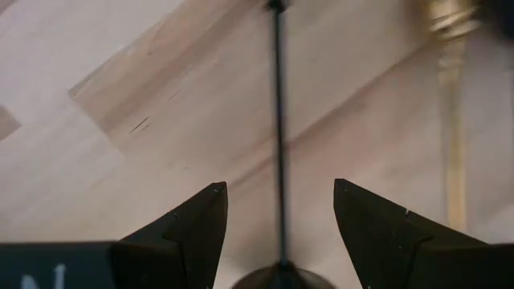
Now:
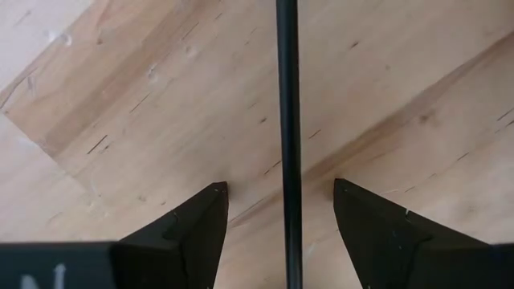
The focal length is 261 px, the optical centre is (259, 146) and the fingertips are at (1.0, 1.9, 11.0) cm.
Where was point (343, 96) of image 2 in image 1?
[307, 94]
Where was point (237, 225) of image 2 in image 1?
[238, 184]
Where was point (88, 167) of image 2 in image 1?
[131, 140]
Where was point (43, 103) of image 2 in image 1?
[104, 93]
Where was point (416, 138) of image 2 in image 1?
[354, 123]
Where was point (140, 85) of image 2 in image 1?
[175, 83]
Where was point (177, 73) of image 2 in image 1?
[201, 76]
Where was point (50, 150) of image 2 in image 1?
[104, 128]
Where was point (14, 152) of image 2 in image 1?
[76, 128]
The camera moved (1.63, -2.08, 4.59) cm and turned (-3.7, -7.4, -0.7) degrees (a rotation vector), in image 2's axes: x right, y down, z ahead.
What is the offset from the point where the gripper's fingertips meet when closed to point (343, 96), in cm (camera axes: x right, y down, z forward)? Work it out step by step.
Match in image 1: (307, 94)
Lens distortion: small
With the camera's turn undone = (307, 94) rotated by (3.7, 7.4, 0.7) degrees = (345, 75)
Shift in y = 75 - 96 = -21 px
Pixels from centre = 75 - 146 = -71 px
Depth = (focal length × move down - pixels from centre × move ahead) / shift = (261 × (-2.08) - (-71) × 4.59) / (-21) = (-542.88 - (-325.89)) / (-21) = -216.99 / (-21) = 10.3 cm
Right of the camera = (x - centre x) × depth / focal length = (343 - 259) × 10.3 / 261 = 3.3 cm
Down from the camera = (y - centre y) × depth / focal length = (96 - 146) × 10.3 / 261 = -2.0 cm
From the fingertips = (right, down, depth) - fingertips = (3.3, -2.0, 10.3) - (1.0, 1.9, 11.0) = (2.3, -3.9, -0.7) cm
Would closing now pinch that exact spot? no
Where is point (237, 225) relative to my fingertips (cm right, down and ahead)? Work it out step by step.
Match in image 1: (238, 184)
Lens distortion: small
With the camera's turn undone = (238, 184) rotated by (3.7, 7.4, 0.7) degrees = (271, 167)
Shift in y = 167 - 225 = -58 px
Pixels from centre = 167 - 146 = 21 px
Depth = (focal length × move down - pixels from centre × move ahead) / shift = (261 × (-2.08) - 21 × 4.59) / (-58) = (-542.88 - 96.39) / (-58) = -639.27 / (-58) = 11.0 cm
Right of the camera = (x - centre x) × depth / focal length = (237 - 259) × 11.0 / 261 = -0.9 cm
Down from the camera = (y - centre y) × depth / focal length = (225 - 146) × 11.0 / 261 = 3.3 cm
From the fingertips = (right, down, depth) - fingertips = (-0.9, 3.3, 11.0) - (1.0, 1.9, 11.0) = (-1.9, 1.4, 0.0) cm
Would closing now pinch that exact spot? maybe
